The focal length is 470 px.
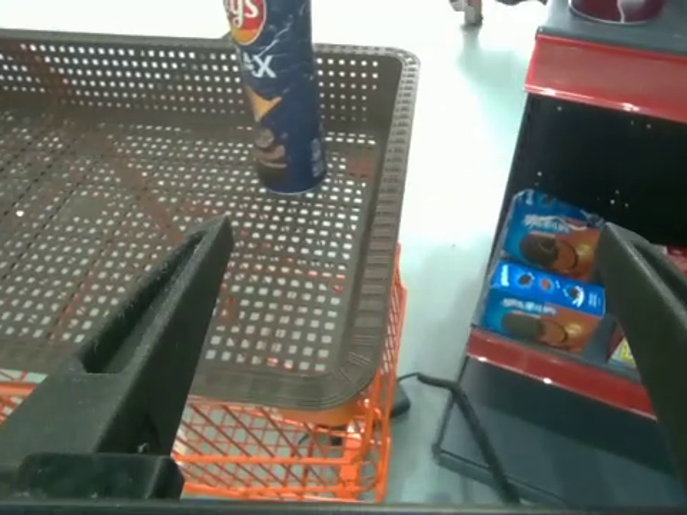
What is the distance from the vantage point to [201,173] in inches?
18.23

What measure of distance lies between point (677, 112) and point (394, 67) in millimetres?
241

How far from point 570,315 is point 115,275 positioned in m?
0.448

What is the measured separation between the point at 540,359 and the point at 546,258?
139mm

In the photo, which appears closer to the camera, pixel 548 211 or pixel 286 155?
pixel 286 155

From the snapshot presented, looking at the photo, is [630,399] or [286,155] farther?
[630,399]

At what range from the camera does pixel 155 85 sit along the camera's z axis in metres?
0.503

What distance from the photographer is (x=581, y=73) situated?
0.975ft

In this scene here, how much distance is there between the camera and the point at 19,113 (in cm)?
54.2

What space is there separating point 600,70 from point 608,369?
0.368 m

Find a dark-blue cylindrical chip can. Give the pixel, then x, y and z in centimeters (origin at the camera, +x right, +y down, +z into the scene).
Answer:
(279, 100), at (-4.6, -11.4, 34.7)

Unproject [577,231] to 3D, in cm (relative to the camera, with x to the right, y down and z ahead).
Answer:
(29.2, -3.3, 56.4)

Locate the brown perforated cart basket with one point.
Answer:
(62, 186)

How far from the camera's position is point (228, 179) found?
456 mm

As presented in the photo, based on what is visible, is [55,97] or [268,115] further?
[55,97]

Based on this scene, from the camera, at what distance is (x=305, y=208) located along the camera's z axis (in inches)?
16.67

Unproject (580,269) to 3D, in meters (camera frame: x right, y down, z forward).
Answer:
(0.310, 0.016, 0.590)

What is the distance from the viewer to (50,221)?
43.4cm

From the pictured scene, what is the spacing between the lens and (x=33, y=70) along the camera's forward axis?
0.518m
